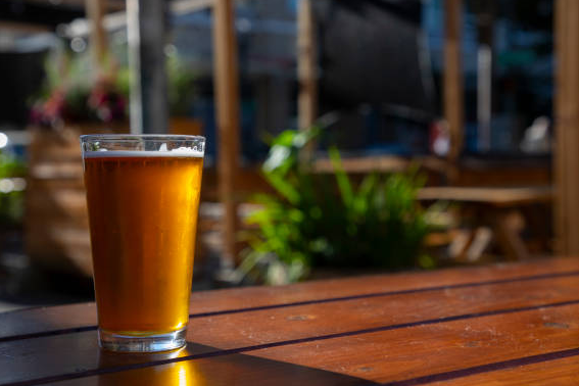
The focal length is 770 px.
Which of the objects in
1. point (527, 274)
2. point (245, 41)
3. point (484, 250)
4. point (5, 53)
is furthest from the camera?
point (245, 41)

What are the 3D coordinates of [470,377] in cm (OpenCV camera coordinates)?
(14, 14, 58)

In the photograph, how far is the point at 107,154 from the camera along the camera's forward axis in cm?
68

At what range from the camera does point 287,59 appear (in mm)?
16324

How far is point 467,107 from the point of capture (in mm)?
21449

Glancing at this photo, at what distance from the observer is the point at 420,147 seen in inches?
397

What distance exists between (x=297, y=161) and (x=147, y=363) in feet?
8.22

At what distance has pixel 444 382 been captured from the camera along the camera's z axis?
0.57 meters

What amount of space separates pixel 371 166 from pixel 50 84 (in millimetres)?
2400

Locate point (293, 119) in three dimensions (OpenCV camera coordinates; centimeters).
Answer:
(11, -189, 1987)

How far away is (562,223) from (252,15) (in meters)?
12.0

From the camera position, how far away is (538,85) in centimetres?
1709

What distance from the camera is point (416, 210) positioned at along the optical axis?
9.97ft

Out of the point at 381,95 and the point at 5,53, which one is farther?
the point at 5,53

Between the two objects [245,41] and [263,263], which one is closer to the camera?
[263,263]

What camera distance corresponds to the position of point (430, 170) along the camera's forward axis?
578cm

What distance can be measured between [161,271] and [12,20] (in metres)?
7.80

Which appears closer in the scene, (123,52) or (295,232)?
(295,232)

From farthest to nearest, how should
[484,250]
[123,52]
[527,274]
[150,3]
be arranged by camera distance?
[123,52], [484,250], [150,3], [527,274]

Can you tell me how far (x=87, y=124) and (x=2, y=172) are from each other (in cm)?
193

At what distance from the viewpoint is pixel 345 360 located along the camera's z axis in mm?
636

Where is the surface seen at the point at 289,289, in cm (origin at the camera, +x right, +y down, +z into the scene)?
(0, 13, 106)

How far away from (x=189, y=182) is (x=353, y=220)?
2.18 meters
